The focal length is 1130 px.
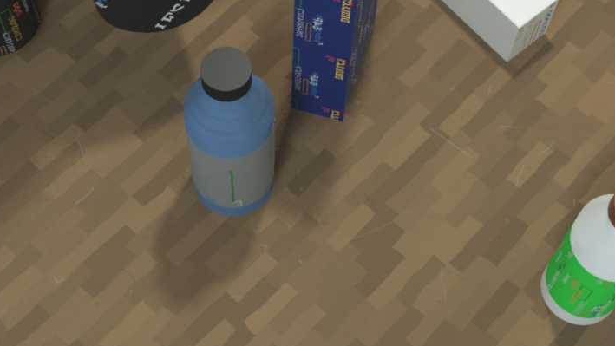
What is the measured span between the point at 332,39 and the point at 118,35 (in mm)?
198

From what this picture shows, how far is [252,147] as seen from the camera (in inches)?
27.28

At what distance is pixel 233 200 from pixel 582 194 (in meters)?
0.245

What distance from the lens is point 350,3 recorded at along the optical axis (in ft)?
2.220

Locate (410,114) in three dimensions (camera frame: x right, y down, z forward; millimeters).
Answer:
(75, -42, 816)

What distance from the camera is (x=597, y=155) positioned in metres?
0.806

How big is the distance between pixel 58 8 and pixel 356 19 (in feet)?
0.868

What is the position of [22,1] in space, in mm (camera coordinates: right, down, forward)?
(-200, -121, 789)

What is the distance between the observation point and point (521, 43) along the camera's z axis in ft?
2.712

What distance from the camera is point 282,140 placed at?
0.804m

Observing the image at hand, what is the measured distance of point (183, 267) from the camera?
0.760 meters

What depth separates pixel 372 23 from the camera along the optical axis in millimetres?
836

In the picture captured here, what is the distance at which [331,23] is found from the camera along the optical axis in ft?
2.304

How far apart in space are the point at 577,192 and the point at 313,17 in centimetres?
23.4
